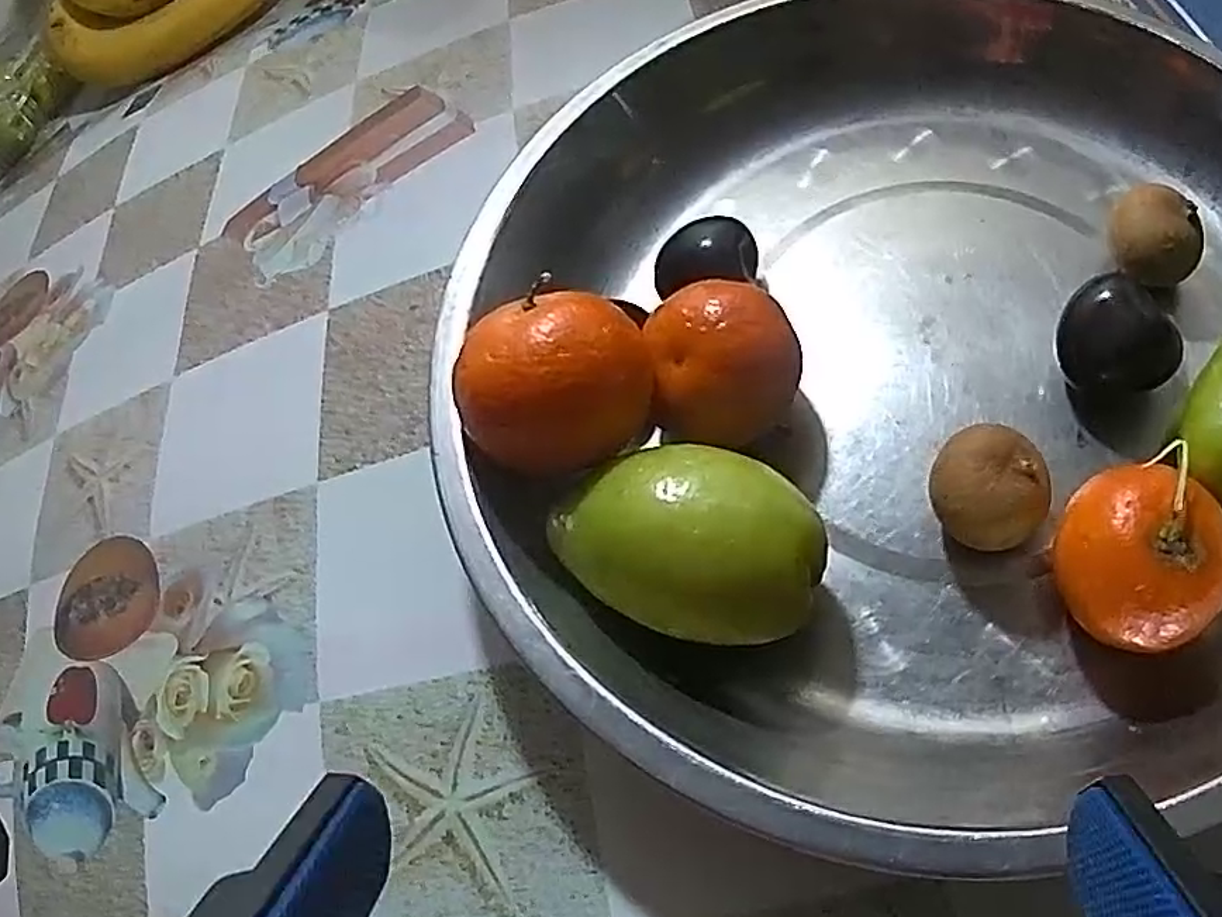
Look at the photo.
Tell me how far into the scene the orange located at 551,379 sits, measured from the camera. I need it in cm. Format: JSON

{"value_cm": 16}

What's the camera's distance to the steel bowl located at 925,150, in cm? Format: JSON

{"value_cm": 22}

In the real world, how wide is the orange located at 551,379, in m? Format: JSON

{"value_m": 0.04}

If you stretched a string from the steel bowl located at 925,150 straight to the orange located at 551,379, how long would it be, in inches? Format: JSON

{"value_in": 5}

